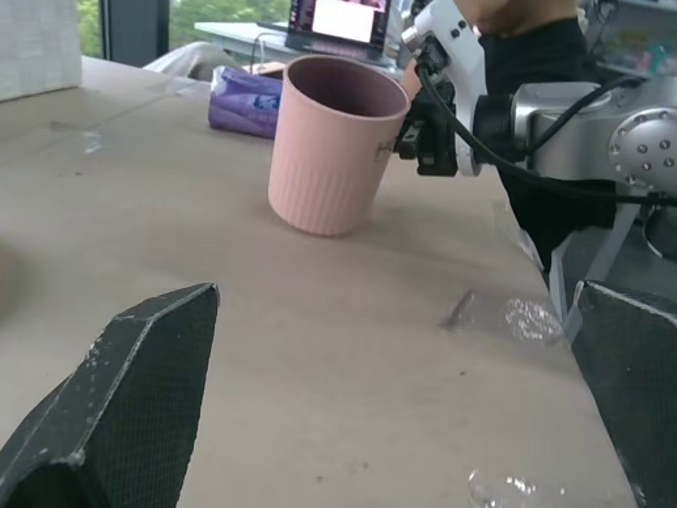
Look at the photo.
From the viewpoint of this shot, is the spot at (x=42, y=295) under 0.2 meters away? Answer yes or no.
no
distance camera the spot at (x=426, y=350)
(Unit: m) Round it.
Roughly 0.28 meters from the viewpoint.
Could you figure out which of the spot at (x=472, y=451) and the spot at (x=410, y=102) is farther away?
It would be the spot at (x=410, y=102).
